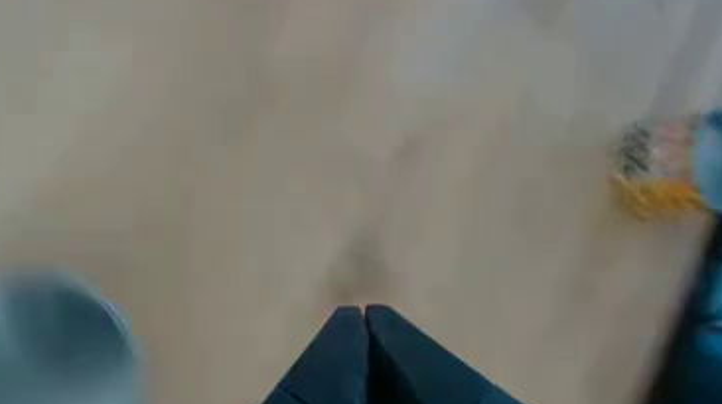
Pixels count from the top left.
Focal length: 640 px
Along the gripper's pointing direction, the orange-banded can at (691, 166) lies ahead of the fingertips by 26.4 cm.
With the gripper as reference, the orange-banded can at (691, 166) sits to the right.
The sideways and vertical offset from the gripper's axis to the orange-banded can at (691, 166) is 22.1 cm right and 4.0 cm down.
